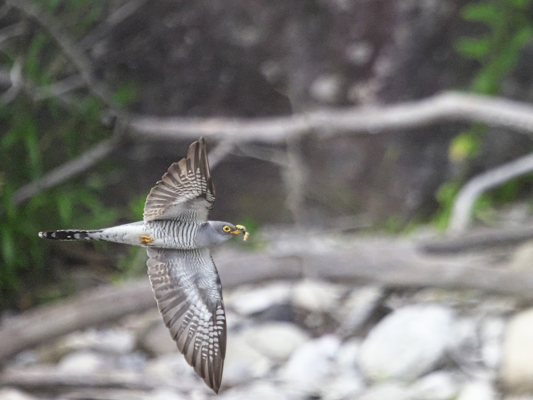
The distance between the lens and the flying bird at pixel (181, 259) is 1.30m.
